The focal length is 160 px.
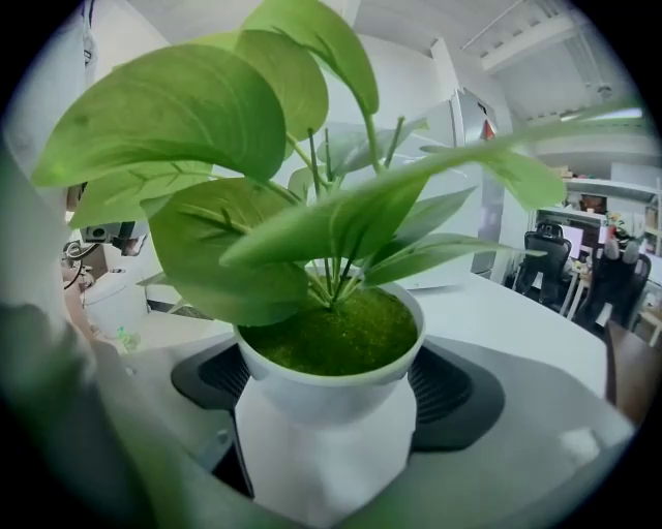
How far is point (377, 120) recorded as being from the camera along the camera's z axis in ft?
2.881

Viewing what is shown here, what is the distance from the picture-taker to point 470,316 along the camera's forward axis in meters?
0.175

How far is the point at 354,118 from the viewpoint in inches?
34.01
